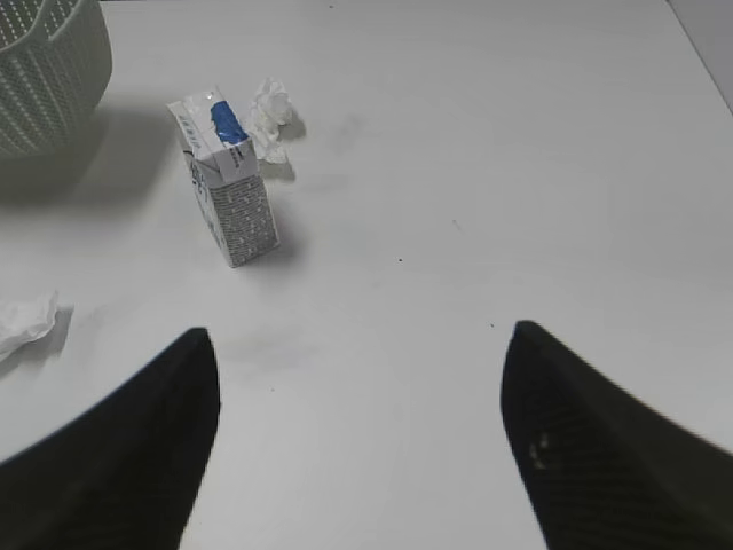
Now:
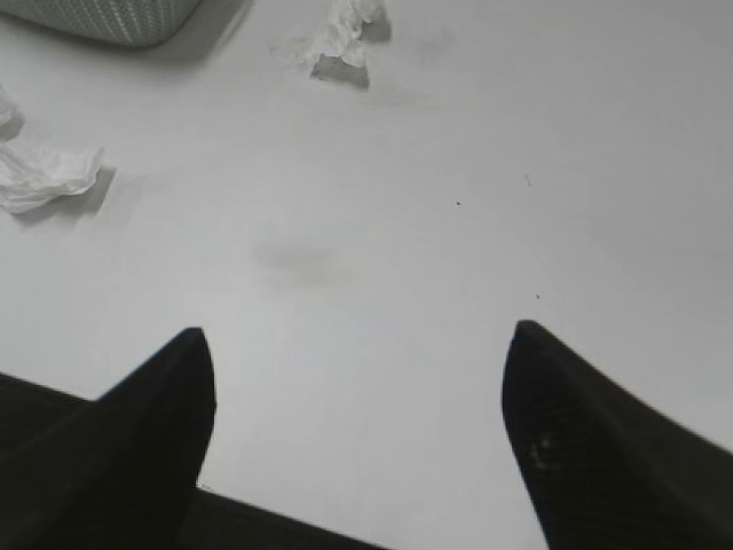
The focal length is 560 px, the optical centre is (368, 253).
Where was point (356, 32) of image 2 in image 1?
[274, 135]
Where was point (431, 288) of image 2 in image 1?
[392, 341]
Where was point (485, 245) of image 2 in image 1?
[431, 291]
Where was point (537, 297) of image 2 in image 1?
[490, 325]
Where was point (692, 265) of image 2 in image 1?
[618, 262]
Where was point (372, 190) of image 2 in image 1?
[318, 267]
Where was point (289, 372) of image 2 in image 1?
[275, 456]
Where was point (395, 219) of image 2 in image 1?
[345, 287]
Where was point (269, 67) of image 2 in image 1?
hidden
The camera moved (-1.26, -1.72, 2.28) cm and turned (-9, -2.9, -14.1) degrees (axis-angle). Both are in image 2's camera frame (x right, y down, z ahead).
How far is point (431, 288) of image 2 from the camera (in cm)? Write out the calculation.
Match in image 1: (392, 341)
Lens distortion: small
With the camera's turn undone = (392, 341) rotated by (9, 2.9, 14.1) degrees = (409, 260)
Disparity in y = 260 - 288 = -28 px
Pixels from centre = 260 - 253 = 7 px
Depth = (focal length * move down - pixels from centre * move ahead) / disparity = (560 * (-1.72) - 7 * 2.28) / (-28) = (-963.2 - 15.96) / (-28) = -979.16 / (-28) = 35.0 cm
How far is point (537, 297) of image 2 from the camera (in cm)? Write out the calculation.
Match in image 1: (490, 325)
Lens distortion: small
With the camera's turn undone = (490, 325) rotated by (9, 2.9, 14.1) degrees = (508, 269)
Disparity in x = 508 - 537 = -29 px
Pixels from centre = 508 - 368 = 140 px
Depth = (focal length * move right - pixels from centre * move ahead) / disparity = (560 * (-1.26) - 140 * 2.28) / (-29) = (-705.6 - 319.2) / (-29) = -1024.8 / (-29) = 35.3 cm
